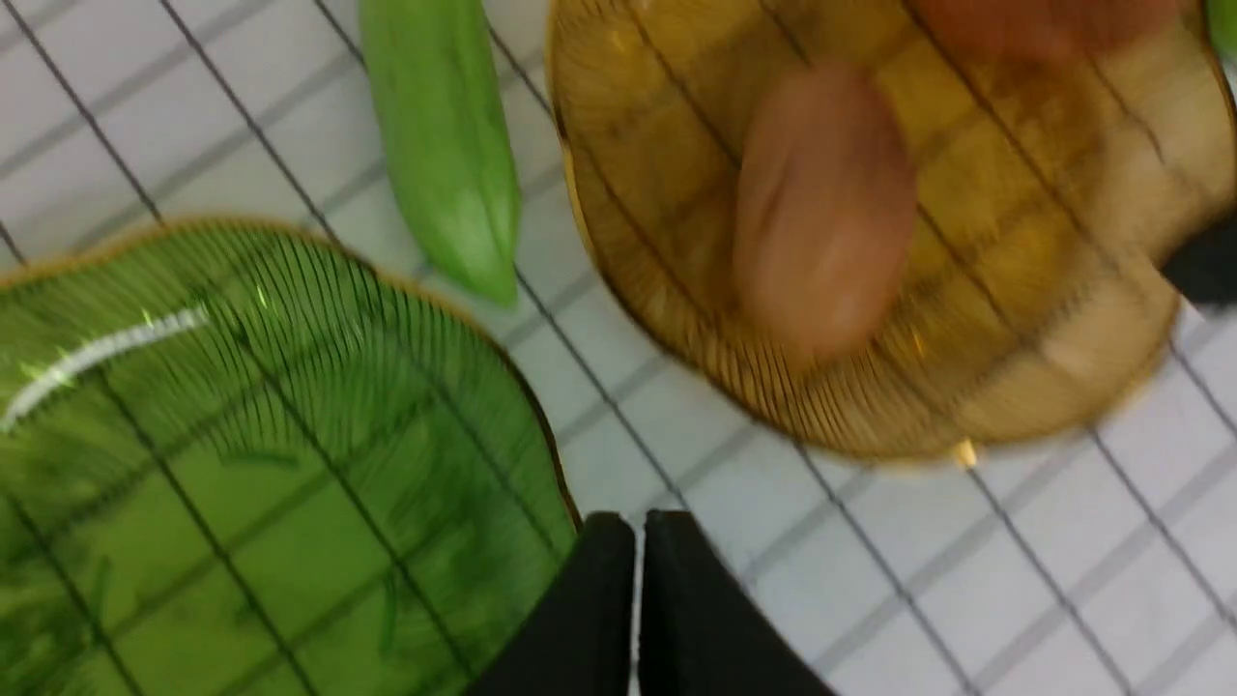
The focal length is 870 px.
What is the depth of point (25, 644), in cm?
30.0
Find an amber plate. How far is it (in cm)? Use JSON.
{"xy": [1076, 158], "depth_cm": 35.4}
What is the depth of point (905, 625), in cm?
32.3
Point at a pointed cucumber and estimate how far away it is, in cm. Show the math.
Location: (422, 35)
Endpoints: (386, 162), (509, 138)
Size in the image = √((509 - 386)² + (162 - 138)²) = 125 px
Physical size ≈ 4.3 cm
Depth = focal length × physical size / size in the image = 870 × 4.3 / 125 = 29.9 cm
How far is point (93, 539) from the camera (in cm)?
30.6
